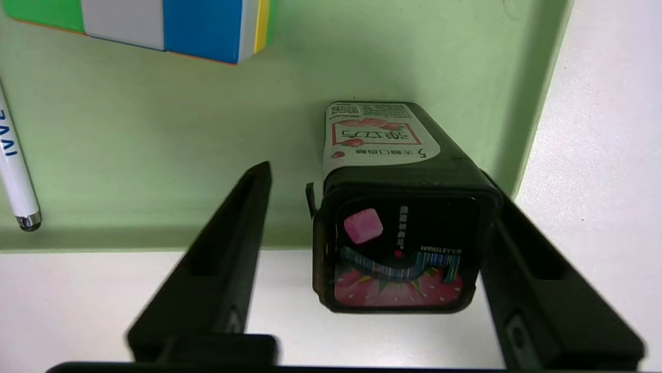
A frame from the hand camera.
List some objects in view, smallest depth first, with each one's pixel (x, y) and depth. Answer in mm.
- white pen: [14, 175]; 155 mm
- green tray: [124, 147]; 156 mm

